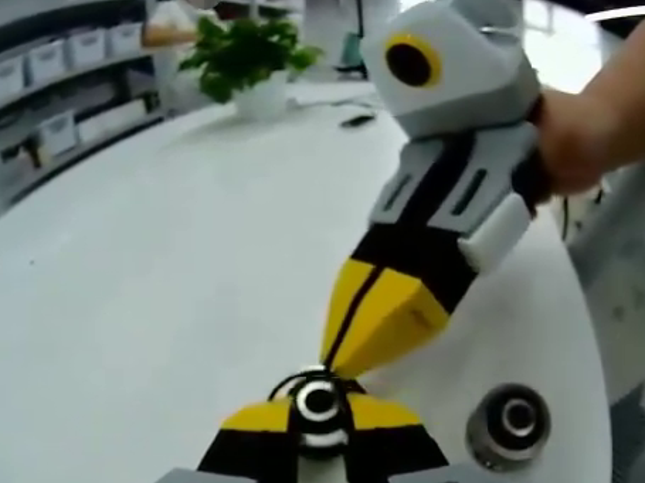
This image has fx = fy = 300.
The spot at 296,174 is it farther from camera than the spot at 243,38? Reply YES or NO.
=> NO.
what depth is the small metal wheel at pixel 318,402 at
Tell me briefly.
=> About 117 mm from the camera.
